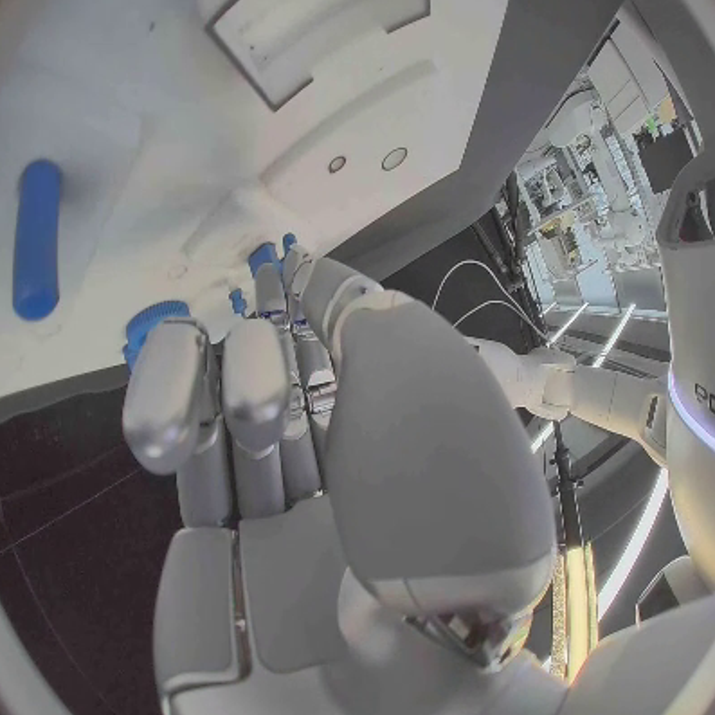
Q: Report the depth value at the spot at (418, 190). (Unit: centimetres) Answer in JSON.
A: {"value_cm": 24.6}
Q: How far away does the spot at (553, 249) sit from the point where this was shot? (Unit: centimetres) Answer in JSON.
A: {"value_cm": 245.5}
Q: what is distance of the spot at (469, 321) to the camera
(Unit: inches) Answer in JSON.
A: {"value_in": 25.5}
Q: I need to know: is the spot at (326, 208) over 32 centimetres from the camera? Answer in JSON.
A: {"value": false}
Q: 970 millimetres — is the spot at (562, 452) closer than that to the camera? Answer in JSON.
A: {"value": true}
